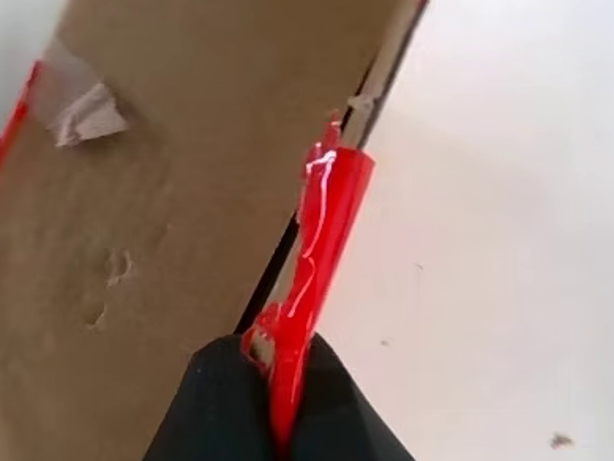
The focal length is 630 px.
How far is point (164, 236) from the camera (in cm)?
11.8
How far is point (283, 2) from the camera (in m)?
0.12
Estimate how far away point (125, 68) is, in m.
0.12
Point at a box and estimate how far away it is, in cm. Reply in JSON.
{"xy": [232, 30], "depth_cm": 11.7}
